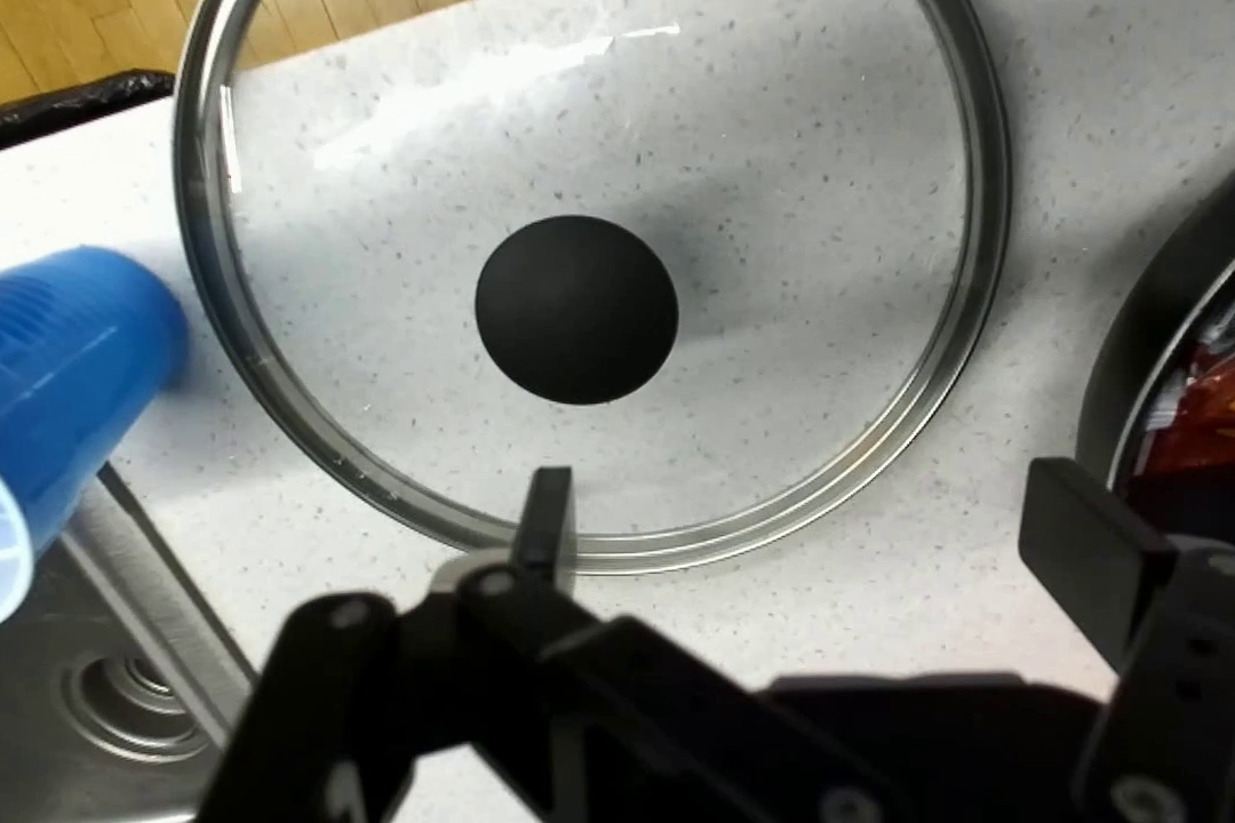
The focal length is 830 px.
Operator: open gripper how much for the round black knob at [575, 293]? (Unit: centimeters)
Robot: approx. 5.8 cm
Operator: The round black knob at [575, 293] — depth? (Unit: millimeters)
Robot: approx. 235 mm
